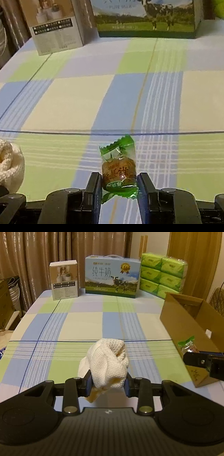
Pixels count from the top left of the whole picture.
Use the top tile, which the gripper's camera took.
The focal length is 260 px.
- Width of the green-wrapped candy at (118, 170) please.
A) 4 centimetres
B) 2 centimetres
- B
- Estimate the distance from the camera to the green-wrapped candy at (118, 170).
A) 8 centimetres
B) 52 centimetres
C) 27 centimetres
D) 14 centimetres
- D
